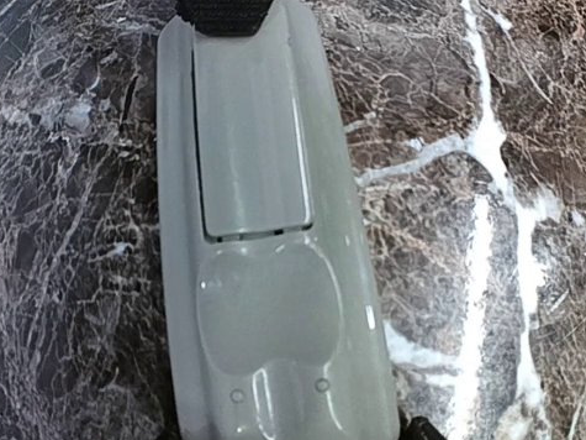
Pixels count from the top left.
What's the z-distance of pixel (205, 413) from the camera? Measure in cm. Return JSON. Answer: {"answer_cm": 8.0}
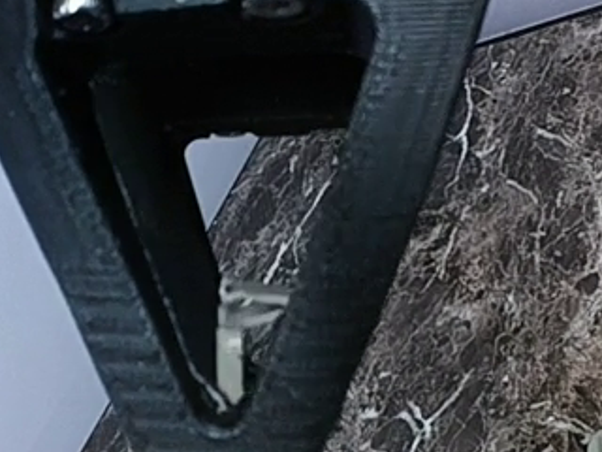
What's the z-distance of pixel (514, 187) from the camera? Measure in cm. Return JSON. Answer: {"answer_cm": 48.3}
